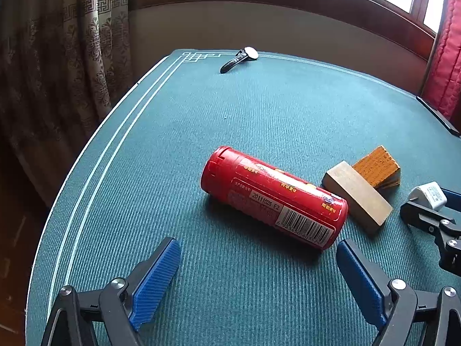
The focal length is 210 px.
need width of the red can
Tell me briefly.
Close to 0.032 m.
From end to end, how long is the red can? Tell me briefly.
Approximately 0.088 m.
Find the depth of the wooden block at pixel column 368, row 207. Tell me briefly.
Depth: 0.134 m.
